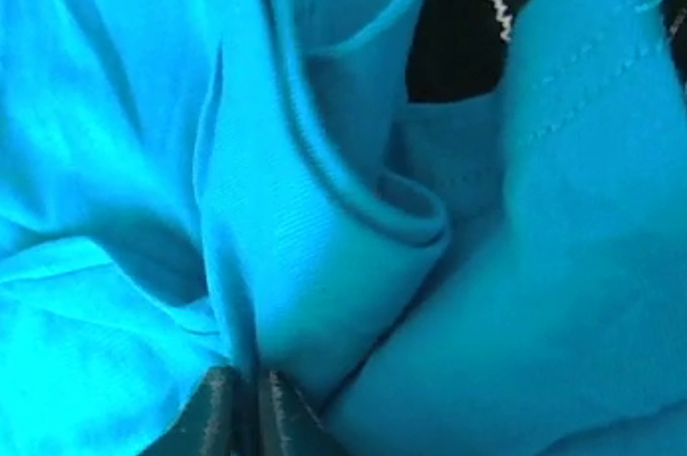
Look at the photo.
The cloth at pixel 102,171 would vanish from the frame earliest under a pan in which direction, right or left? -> Right.
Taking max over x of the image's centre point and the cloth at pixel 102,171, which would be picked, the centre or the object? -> The centre.
